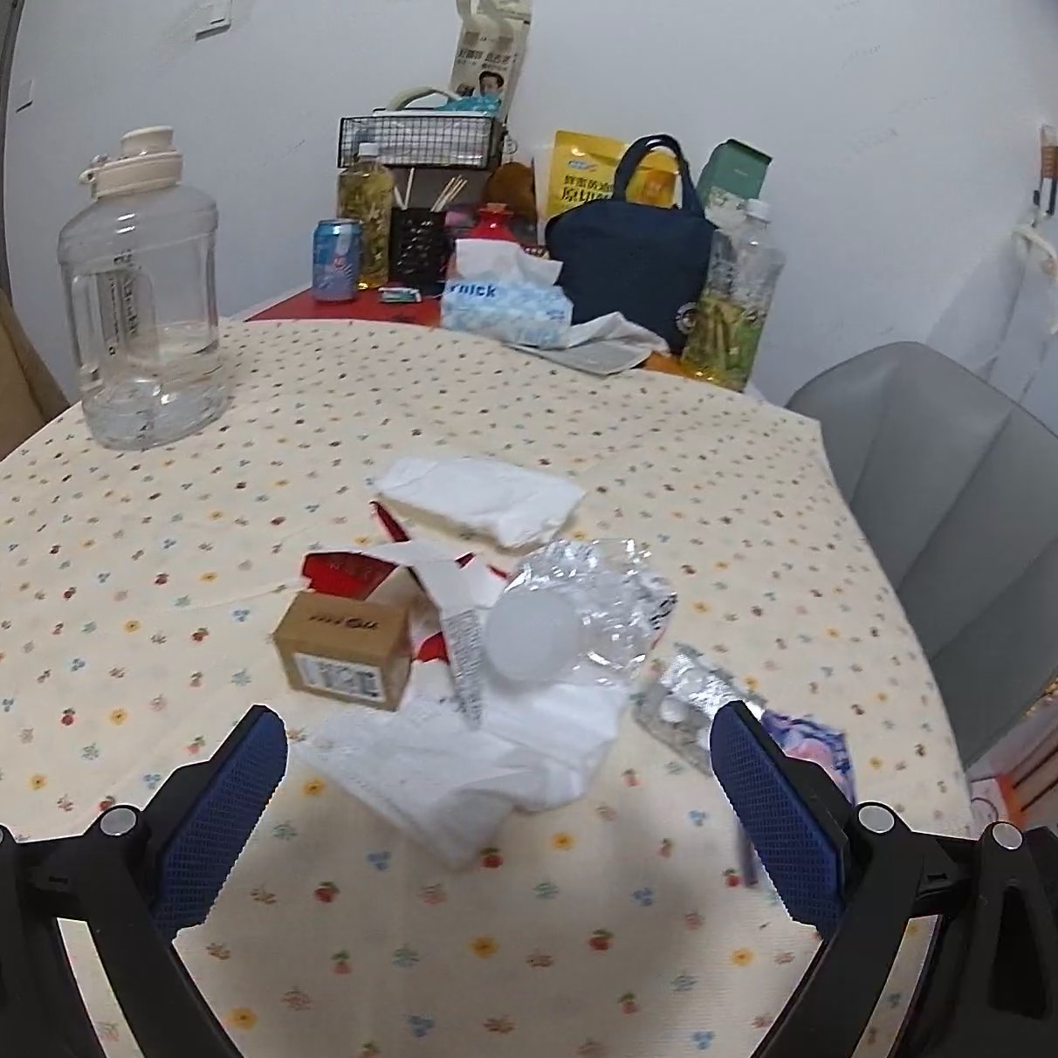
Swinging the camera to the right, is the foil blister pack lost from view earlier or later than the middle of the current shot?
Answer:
later
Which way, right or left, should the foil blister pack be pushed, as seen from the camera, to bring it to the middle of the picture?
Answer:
left
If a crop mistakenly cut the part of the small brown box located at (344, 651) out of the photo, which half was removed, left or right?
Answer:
left
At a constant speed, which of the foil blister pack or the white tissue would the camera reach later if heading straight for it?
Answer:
the white tissue
